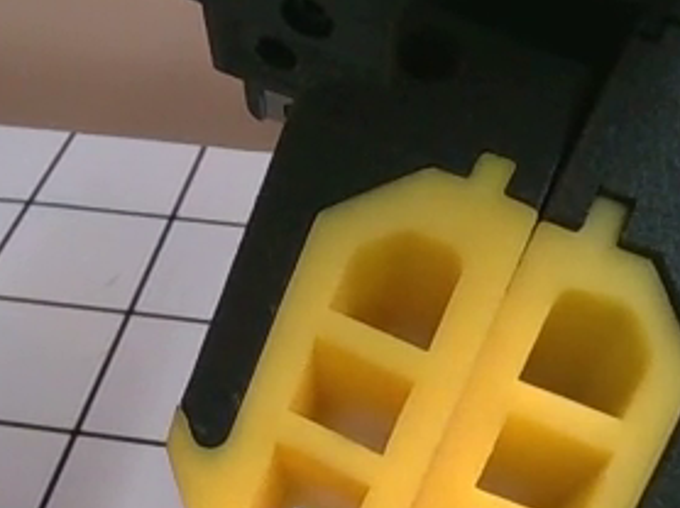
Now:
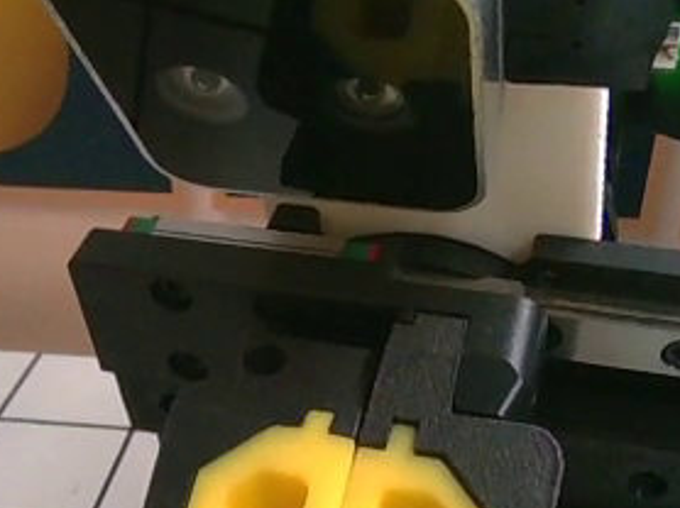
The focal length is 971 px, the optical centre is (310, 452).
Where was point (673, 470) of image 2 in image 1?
moved
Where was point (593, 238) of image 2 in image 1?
moved
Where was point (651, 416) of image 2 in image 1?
moved
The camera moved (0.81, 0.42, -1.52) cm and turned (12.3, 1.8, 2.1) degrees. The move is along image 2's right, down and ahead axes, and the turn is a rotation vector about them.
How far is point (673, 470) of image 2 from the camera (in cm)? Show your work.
Same point in image 1: it moved, so can't triangulate
Estimated depth ~ 14.7 cm
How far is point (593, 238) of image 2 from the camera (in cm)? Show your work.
Same point in image 1: it moved, so can't triangulate
Estimated depth ~ 14.0 cm
